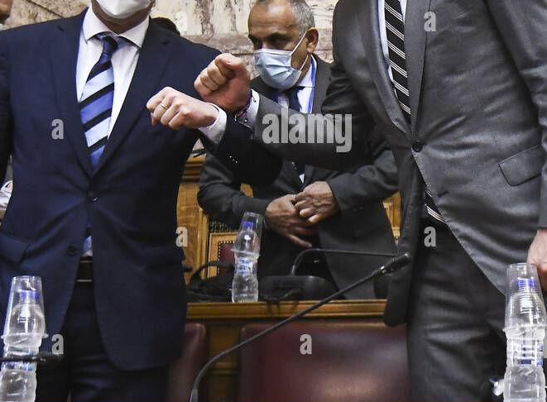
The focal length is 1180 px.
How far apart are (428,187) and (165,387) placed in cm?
65

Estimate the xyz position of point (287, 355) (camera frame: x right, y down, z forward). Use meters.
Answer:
(0.03, 0.31, 2.36)

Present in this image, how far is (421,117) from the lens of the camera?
6.93 feet

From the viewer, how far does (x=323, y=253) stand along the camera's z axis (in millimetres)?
3127

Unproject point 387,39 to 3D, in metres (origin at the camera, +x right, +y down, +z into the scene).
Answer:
(0.21, -0.30, 2.18)

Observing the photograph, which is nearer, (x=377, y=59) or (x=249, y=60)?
(x=377, y=59)

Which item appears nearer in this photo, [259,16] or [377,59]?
[377,59]

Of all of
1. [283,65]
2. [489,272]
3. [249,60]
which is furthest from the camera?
[249,60]

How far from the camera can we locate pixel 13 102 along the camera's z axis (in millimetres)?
2304

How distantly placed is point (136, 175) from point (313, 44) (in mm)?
1311

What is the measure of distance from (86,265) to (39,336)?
197 millimetres

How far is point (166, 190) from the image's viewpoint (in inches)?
91.2

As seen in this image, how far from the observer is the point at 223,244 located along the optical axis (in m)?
3.99

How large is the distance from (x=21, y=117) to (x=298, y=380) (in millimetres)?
740

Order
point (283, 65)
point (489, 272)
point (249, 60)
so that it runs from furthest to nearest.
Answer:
point (249, 60) → point (283, 65) → point (489, 272)

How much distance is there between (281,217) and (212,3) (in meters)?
3.59

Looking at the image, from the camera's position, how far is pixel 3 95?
2.32 meters

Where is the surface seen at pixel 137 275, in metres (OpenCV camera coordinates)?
(-0.25, 0.14, 2.22)

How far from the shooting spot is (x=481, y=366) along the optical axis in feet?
6.67

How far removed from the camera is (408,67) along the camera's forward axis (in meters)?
2.11

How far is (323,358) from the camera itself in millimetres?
2326

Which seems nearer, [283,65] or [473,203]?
[473,203]

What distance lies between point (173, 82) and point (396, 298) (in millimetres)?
633
